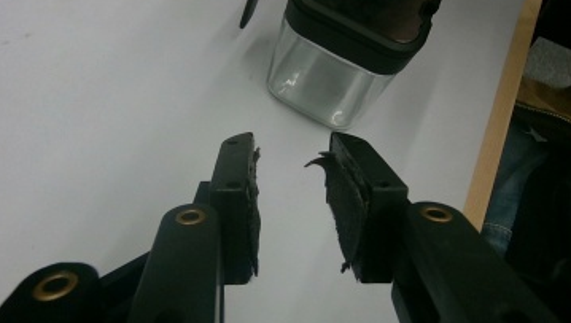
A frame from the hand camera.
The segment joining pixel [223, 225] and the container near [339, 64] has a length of 13.9 centimetres.
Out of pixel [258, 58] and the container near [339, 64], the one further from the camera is pixel [258, 58].
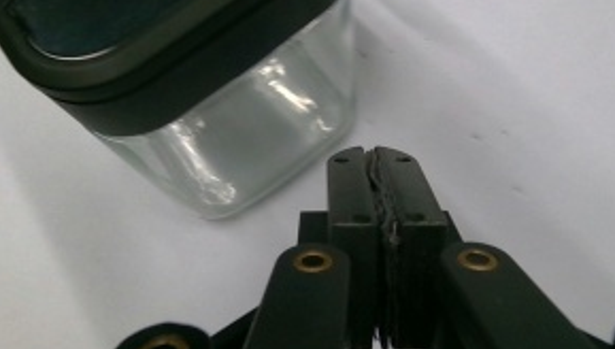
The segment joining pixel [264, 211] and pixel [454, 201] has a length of 6.3 centimetres.
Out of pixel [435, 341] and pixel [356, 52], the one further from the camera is pixel [356, 52].
